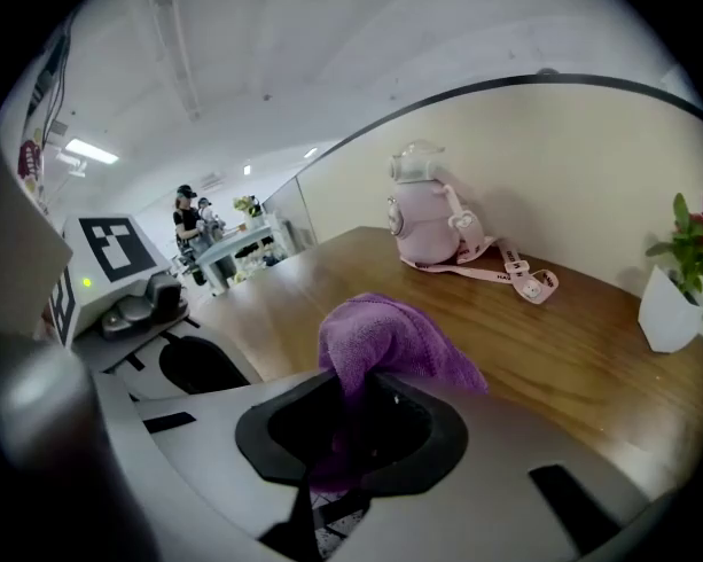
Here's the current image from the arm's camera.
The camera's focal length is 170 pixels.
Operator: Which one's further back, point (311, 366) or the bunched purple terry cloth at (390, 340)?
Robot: Point (311, 366).
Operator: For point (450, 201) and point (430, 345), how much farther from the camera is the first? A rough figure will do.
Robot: Around 3 inches.
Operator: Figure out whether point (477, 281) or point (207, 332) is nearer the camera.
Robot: Point (207, 332).
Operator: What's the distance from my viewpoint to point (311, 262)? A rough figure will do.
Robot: Around 15 inches.
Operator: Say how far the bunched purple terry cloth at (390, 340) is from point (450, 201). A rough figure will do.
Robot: Around 7 inches.
